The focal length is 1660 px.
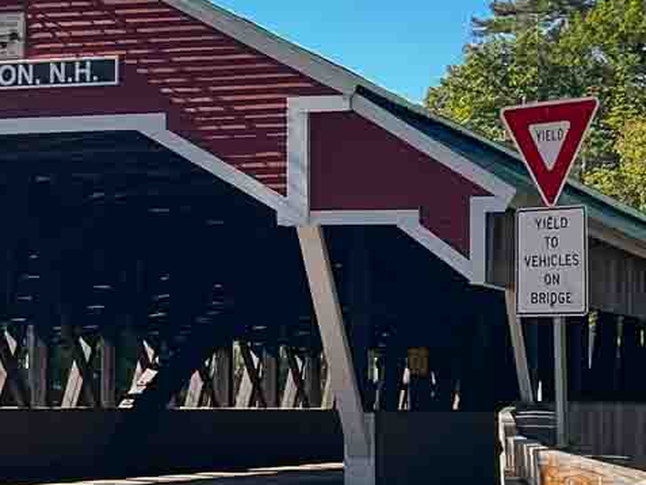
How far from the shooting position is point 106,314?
35572 mm

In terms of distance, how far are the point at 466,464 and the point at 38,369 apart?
34.0 ft

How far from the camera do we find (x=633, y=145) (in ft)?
248

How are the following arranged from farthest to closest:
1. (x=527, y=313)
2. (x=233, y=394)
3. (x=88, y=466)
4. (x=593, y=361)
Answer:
(x=233, y=394) → (x=88, y=466) → (x=593, y=361) → (x=527, y=313)

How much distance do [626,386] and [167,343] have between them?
47.3ft

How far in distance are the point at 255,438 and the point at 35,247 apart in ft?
44.6

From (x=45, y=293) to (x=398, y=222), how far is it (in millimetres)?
11253

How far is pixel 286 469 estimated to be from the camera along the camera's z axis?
40.6 meters

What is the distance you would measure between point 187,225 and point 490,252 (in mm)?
12279

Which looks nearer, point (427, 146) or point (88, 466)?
point (427, 146)

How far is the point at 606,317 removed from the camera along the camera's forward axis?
1091 inches

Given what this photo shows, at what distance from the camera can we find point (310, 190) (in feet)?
74.1

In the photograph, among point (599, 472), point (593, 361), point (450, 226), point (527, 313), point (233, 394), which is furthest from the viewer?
point (233, 394)

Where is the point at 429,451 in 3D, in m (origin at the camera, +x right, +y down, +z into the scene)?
(1.61, 3.16, 25.36)

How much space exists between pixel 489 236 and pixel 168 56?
16.8ft

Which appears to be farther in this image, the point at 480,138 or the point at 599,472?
the point at 480,138

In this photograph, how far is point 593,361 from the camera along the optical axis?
2645 cm

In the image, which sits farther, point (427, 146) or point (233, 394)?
point (233, 394)

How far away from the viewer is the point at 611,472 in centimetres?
852

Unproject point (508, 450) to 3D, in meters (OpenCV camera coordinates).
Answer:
(1.62, 1.82, 14.77)

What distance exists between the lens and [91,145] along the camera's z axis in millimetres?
25069

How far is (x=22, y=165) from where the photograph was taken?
26.9 m

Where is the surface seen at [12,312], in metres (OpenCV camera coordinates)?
(-5.76, 1.30, 30.59)
